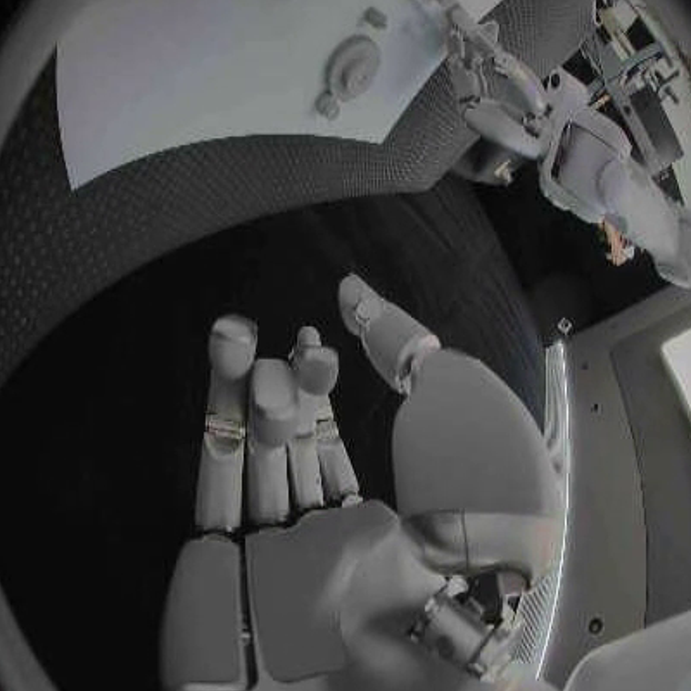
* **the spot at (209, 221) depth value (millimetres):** 239
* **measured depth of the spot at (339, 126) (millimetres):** 251
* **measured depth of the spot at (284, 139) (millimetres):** 219
